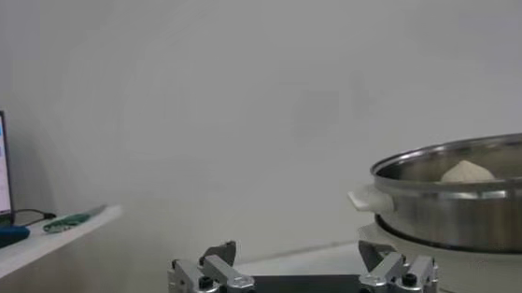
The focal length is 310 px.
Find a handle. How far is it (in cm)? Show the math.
Location: (369, 200)
Endpoints: (349, 199), (391, 199)
Span in the image = 391 - 349 = 42 px
Physical span ≈ 5.6 cm
Depth = focal length × physical span / span in the image = 310 × 5.6 / 42 = 41.3 cm
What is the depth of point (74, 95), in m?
0.702
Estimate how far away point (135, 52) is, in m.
0.685
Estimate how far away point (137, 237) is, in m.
0.749
